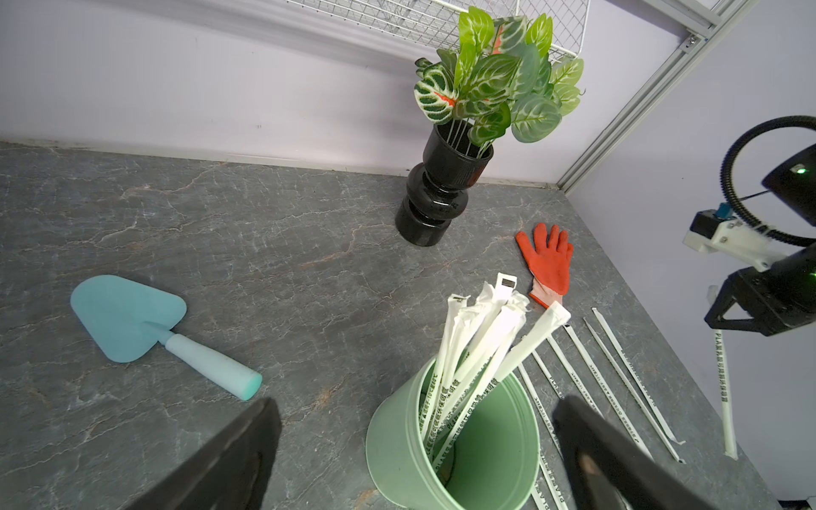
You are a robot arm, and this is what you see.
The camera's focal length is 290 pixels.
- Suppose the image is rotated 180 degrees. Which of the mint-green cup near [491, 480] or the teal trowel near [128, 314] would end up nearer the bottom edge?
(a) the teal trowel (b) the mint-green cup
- a
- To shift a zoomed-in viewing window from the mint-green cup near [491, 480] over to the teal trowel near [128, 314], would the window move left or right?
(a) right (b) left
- b
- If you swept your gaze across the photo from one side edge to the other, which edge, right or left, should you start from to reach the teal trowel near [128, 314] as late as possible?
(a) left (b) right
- b
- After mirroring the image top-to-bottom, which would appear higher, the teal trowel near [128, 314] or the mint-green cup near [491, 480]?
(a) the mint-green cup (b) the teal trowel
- a
